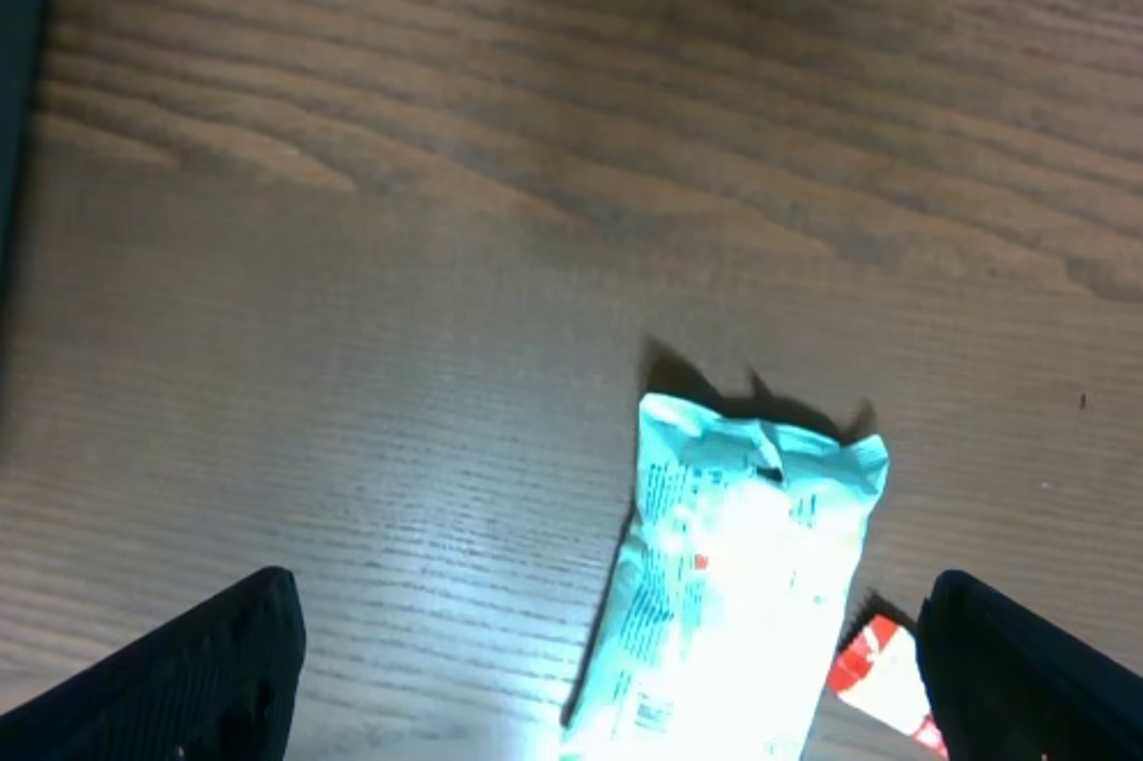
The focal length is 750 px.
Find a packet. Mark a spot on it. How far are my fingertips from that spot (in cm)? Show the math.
Where the fingertips would meet: pixel (598, 612), depth ≈ 9.5 cm
Packet: pixel (755, 495), depth ≈ 23.1 cm
Ahead = object depth − fingertip depth = 23.1 − 9.5 = 13.6 cm
Right of the fingertips ≈ 4.7 cm
Down from the fingertips ≈ 1.2 cm
Total distance = √(ahead² + right² + down²) = √(13.6² + 4.7² + 1.2²) = 14.4 cm
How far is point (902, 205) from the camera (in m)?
0.251
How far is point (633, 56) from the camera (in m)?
0.246
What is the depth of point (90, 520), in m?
0.257
